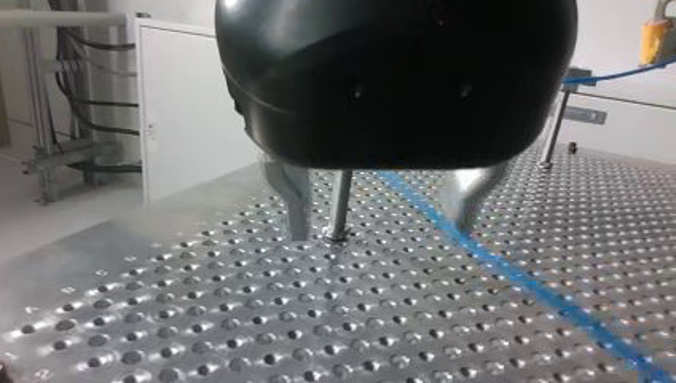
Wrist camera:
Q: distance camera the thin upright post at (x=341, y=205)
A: approximately 32.3 centimeters
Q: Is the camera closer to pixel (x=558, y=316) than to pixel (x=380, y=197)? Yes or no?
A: yes
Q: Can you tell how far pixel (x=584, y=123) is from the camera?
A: approximately 107.8 centimeters
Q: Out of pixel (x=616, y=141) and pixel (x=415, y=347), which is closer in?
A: pixel (x=415, y=347)
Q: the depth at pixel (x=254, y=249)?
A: approximately 30.5 centimeters
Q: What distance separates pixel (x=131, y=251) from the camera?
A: approximately 28.6 centimeters
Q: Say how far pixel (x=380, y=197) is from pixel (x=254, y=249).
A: approximately 14.6 centimeters
